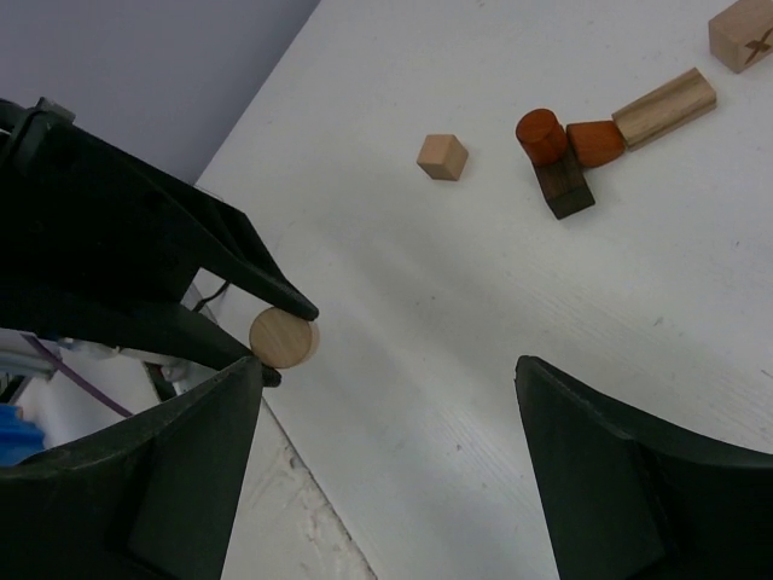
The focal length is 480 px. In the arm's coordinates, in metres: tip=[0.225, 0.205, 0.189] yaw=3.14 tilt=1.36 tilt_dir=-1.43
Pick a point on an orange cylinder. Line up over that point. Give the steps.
Orange cylinder: at (541, 132)
Where the gripper would land: (563, 437)
Offset right in the picture ≈ 0.030 m, after correcting for the viewing angle (in raw pixels, the point is left of the landing spot)
Offset up in the picture ≈ 0.189 m
Picture right, in the arm's axes = (cos(yaw), sin(yaw)) = (cos(3.14), sin(3.14)) = (-1.000, 0.002)
Picture up, in the arm's axes = (-sin(yaw), cos(yaw)) = (-0.002, -1.000)
Move = offset right * picture right + offset up * picture up = 0.030 * (-1.000, 0.002) + 0.189 * (-0.002, -1.000) = (-0.030, -0.189) m
New position = tip + move = (0.225, 0.205) + (-0.030, -0.189) = (0.195, 0.016) m
Distance to move = sqrt((-0.030)^2 + (-0.189)^2) = 0.191 m
Lined up to begin with (within 0.02 m)? 0.191 >= 0.02, so no
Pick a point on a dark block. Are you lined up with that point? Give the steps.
Dark block: at (564, 190)
Where the gripper would land: (563, 437)
Offset right in the picture ≈ 0.033 m
Offset up in the picture ≈ 0.158 m
Picture right, in the arm's axes = (cos(yaw), sin(yaw)) = (cos(3.14), sin(3.14)) = (-1.000, 0.002)
Picture up, in the arm's axes = (-sin(yaw), cos(yaw)) = (-0.002, -1.000)
Move = offset right * picture right + offset up * picture up = 0.033 * (-1.000, 0.002) + 0.158 * (-0.002, -1.000) = (-0.033, -0.158) m
New position = tip + move = (0.225, 0.205) + (-0.033, -0.158) = (0.192, 0.047) m
Distance to move = sqrt((-0.033)^2 + (-0.158)^2) = 0.161 m
Lined up (within 0.02 m)? 0.161 >= 0.02, so no
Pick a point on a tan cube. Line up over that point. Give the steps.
Tan cube: at (441, 157)
Where the gripper would land: (563, 437)
Offset right in the picture ≈ -0.059 m
Offset up in the picture ≈ 0.230 m
Picture right, in the arm's axes = (cos(yaw), sin(yaw)) = (cos(3.14), sin(3.14)) = (-1.000, 0.002)
Picture up, in the arm's axes = (-sin(yaw), cos(yaw)) = (-0.002, -1.000)
Move = offset right * picture right + offset up * picture up = -0.059 * (-1.000, 0.002) + 0.230 * (-0.002, -1.000) = (0.059, -0.230) m
New position = tip + move = (0.225, 0.205) + (0.059, -0.230) = (0.284, -0.025) m
Distance to move = sqrt(0.059^2 + (-0.230)^2) = 0.237 m
Lined up to begin with (within 0.02 m)? 0.237 >= 0.02, so no
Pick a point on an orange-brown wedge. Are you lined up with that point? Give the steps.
Orange-brown wedge: at (594, 141)
Where the gripper would land: (563, 437)
Offset right in the picture ≈ 0.058 m
Offset up in the picture ≈ 0.194 m
Picture right, in the arm's axes = (cos(yaw), sin(yaw)) = (cos(3.14), sin(3.14)) = (-1.000, 0.002)
Picture up, in the arm's axes = (-sin(yaw), cos(yaw)) = (-0.002, -1.000)
Move = offset right * picture right + offset up * picture up = 0.058 * (-1.000, 0.002) + 0.194 * (-0.002, -1.000) = (-0.058, -0.194) m
New position = tip + move = (0.225, 0.205) + (-0.058, -0.194) = (0.167, 0.011) m
Distance to move = sqrt((-0.058)^2 + (-0.194)^2) = 0.202 m
Lined up (within 0.02 m)? 0.202 >= 0.02, so no
